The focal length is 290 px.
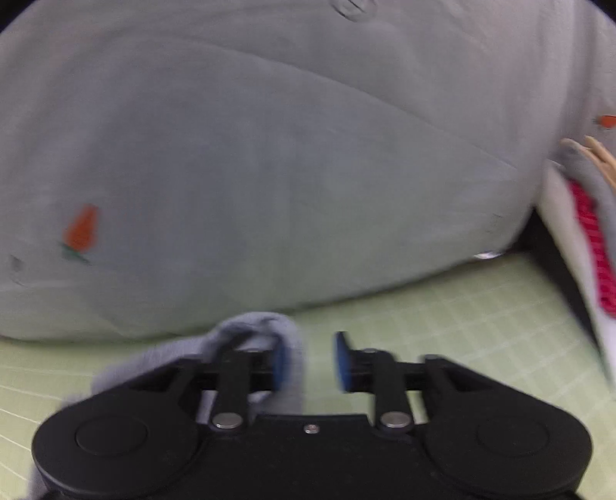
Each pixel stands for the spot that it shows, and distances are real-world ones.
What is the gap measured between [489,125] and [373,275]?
229mm

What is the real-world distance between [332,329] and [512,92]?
350 millimetres

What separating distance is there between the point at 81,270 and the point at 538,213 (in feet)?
2.156

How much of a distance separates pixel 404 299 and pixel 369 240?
0.105m

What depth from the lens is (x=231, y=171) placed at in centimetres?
21.3

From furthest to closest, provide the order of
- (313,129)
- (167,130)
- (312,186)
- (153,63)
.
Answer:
1. (312,186)
2. (313,129)
3. (167,130)
4. (153,63)

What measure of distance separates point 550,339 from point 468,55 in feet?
1.138

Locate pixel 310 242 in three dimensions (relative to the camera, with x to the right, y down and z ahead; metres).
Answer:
(-0.006, -0.026, 0.290)

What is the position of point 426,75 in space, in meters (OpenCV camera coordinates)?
(0.094, -0.164, 0.193)

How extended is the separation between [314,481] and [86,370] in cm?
39.3

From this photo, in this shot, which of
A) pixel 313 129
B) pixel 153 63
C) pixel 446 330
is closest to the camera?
pixel 153 63

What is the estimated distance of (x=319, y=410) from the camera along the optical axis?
24.8 centimetres

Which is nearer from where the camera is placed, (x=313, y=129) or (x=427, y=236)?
(x=313, y=129)

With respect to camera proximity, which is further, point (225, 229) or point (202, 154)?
point (225, 229)

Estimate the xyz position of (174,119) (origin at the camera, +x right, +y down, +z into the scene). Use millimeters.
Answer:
(-100, -105, 167)

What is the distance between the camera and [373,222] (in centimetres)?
29.4

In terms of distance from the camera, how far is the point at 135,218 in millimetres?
219

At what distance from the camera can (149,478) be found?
3.4 centimetres

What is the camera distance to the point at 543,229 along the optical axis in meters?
0.380

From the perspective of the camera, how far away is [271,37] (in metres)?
0.143

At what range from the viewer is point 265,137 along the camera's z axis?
19.8 cm

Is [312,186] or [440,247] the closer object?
[312,186]

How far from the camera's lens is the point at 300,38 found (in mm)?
148
